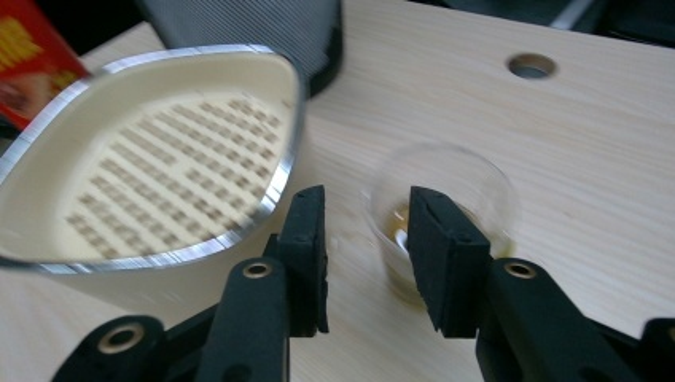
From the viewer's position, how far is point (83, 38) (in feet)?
3.551

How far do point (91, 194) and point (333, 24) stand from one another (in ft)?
0.871

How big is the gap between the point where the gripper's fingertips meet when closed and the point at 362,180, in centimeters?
18.7

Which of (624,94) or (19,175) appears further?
(624,94)

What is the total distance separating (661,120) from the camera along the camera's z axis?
298mm

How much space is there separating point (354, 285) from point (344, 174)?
0.103m

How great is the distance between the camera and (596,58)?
0.360 m

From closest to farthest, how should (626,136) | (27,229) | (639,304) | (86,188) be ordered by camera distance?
(27,229) < (86,188) < (639,304) < (626,136)

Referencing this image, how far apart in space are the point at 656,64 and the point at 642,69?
1.6cm

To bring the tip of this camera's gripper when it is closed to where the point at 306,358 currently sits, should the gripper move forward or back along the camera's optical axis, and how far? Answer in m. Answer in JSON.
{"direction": "forward", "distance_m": 0.103}

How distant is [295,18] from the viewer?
312 millimetres

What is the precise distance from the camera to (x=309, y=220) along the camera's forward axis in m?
0.086

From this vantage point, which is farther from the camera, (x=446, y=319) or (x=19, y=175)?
(x=19, y=175)

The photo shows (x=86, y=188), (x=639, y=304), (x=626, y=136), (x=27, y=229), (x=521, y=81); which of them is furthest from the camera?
(x=521, y=81)

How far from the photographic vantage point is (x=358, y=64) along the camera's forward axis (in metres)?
0.406

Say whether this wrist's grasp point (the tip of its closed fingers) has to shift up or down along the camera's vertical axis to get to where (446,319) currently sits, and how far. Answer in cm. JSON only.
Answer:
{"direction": "down", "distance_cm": 2.3}

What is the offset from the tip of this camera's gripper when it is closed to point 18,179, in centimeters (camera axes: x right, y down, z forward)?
(-16.7, -1.2, 5.8)

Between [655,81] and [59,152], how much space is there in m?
0.482

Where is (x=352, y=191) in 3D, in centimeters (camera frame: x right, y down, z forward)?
(1.3, 0.1, 29.2)

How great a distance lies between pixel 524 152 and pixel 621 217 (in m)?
0.084

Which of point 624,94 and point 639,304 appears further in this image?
point 624,94

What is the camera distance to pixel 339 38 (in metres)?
0.366

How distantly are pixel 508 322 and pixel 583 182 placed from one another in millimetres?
265

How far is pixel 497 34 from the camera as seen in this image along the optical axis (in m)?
0.410

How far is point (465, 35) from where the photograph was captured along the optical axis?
415mm

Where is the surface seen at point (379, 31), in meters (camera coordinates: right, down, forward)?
(0.055, -0.207, 0.447)

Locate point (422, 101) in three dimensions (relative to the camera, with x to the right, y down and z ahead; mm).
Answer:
(87, -91, 352)
